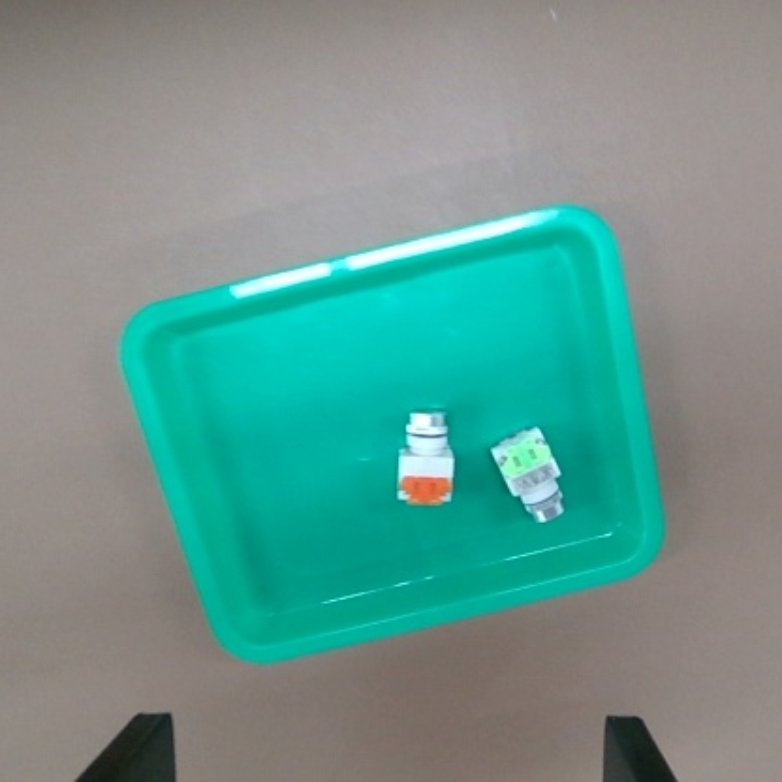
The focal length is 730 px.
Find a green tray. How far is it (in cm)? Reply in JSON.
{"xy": [275, 384], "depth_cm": 50.5}
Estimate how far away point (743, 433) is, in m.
0.532
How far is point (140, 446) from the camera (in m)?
0.511
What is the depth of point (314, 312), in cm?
49.5
